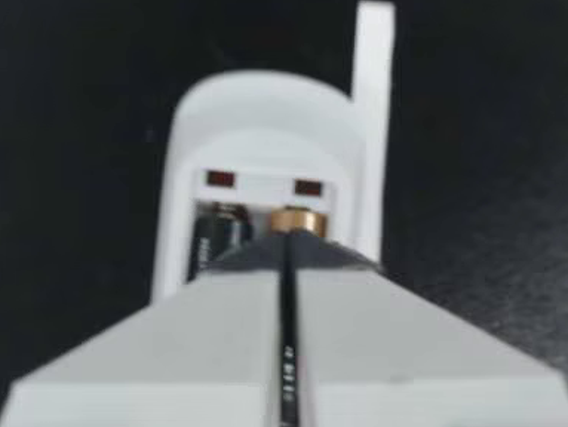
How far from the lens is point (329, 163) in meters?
0.235

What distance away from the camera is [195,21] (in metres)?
0.261

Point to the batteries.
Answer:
(301, 221)

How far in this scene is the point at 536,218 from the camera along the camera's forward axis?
25.1 cm

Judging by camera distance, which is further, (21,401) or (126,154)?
(126,154)

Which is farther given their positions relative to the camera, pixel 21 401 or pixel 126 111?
pixel 126 111

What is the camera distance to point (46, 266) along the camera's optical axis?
0.246 meters

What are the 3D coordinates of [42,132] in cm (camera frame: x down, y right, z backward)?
(-2.2, -6.5, -25.4)

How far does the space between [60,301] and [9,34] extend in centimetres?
7.5

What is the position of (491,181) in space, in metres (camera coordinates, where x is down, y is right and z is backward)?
(-0.009, 0.056, -0.253)

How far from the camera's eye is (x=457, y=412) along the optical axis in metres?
0.063

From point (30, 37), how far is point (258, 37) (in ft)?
0.204

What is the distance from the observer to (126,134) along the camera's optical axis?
0.254 m

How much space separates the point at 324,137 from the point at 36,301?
8.5 centimetres

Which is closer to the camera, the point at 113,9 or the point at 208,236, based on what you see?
the point at 208,236

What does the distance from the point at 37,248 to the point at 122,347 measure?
18.0 centimetres

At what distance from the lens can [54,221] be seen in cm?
24.9

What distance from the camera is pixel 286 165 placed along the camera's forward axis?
234mm
